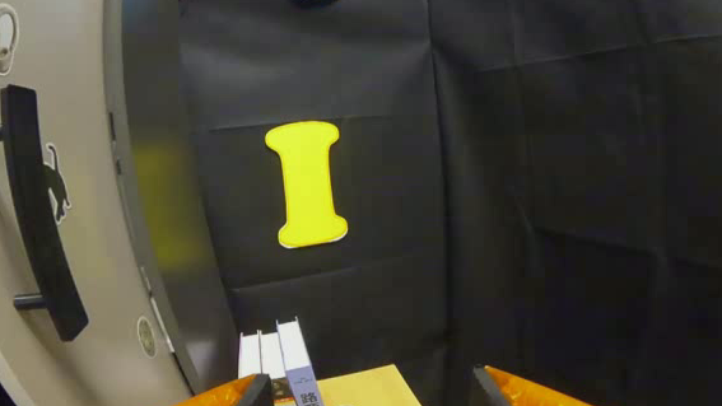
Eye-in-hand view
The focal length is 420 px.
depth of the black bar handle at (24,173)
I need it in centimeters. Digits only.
14.8

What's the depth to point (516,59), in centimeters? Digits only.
79.4

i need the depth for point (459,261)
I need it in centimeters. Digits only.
109.7

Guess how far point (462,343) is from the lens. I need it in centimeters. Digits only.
113.8

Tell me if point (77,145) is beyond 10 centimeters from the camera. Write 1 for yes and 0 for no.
1

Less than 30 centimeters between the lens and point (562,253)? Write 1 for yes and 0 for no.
0

